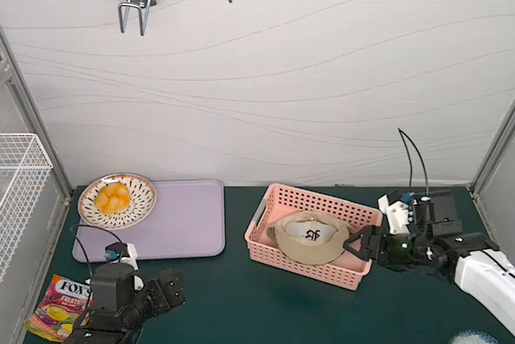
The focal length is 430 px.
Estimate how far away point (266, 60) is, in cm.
97.6
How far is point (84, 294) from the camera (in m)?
0.989
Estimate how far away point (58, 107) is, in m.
1.048
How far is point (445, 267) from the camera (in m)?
0.645
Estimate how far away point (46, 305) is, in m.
0.959
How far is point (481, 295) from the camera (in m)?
0.589
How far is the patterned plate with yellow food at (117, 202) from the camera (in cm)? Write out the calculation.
Endpoints: (78, 202), (156, 202)
Physical span ≈ 20.6 cm
Span in the image = 156 − 78 = 78 px
Distance = focal length × physical span / span in the image = 430 × 20.6 / 78 = 113.6 cm
